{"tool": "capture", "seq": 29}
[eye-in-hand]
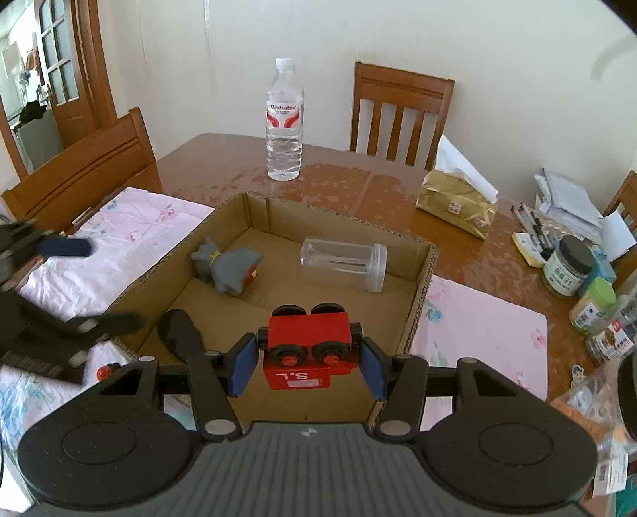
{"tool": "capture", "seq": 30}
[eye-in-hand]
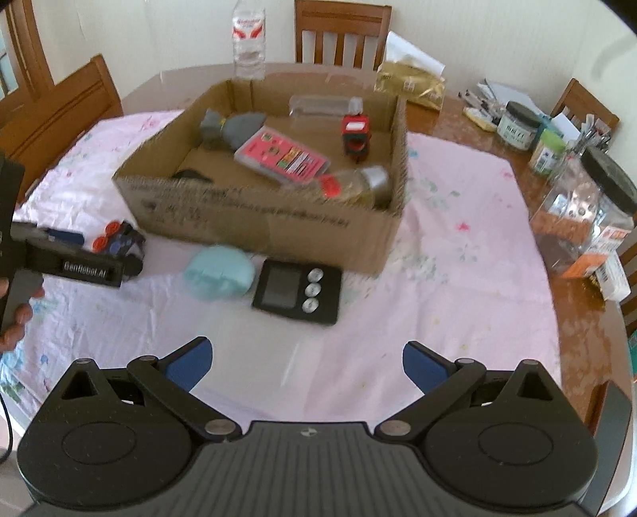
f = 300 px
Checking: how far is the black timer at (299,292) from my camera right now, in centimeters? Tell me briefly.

About 23.8 centimeters from the camera.

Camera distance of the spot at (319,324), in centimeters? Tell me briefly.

About 22.7 centimeters from the camera.

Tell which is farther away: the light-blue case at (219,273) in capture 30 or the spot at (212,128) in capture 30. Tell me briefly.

The spot at (212,128) in capture 30 sits farther back.

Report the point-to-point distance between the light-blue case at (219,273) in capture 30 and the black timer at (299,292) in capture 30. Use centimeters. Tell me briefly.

Roughly 6.6 centimeters.

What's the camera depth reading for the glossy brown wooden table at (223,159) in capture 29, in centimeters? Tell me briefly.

Approximately 58.6 centimeters.

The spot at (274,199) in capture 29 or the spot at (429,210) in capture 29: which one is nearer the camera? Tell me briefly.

The spot at (274,199) in capture 29 is nearer the lens.

